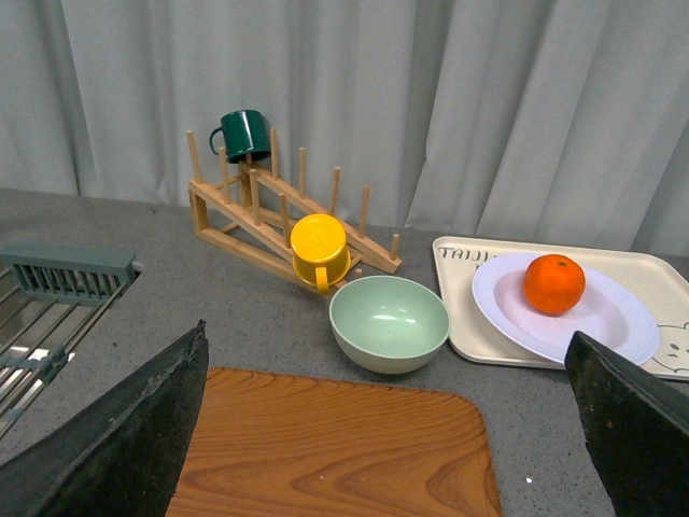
The plate at (608,323) is how far from the camera?
1. 0.34 m
2. 0.57 m
2. 0.57 m

How far away from the viewer does the spot at pixel (383,348) sit?
1. 0.51 m
2. 0.93 m
3. 1.70 m
1. 0.51 m

Depth check: is the wooden board at (333,447) in front of the orange at (554,283) from the camera's point of view?
1. No
2. Yes
2. Yes

